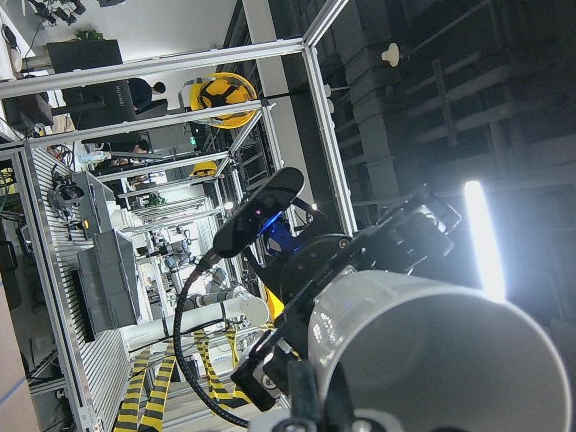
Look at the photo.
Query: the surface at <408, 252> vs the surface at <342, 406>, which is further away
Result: the surface at <408, 252>
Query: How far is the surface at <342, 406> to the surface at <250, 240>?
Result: 9.3 in
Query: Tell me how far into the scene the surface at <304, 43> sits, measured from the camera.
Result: 50.8 in
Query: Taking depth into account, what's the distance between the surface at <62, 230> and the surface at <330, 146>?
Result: 45.7 in
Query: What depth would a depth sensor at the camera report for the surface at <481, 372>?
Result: 6.9 in
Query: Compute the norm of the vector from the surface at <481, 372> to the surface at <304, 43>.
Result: 48.7 in
